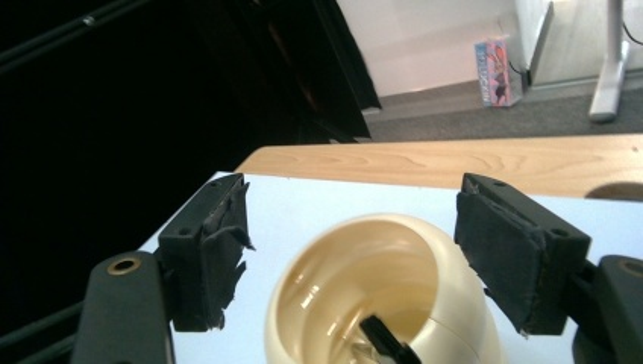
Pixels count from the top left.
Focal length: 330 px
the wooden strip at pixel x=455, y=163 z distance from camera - 35 cm
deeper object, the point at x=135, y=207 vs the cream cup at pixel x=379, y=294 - the point at x=135, y=207
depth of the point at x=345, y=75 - 127 cm
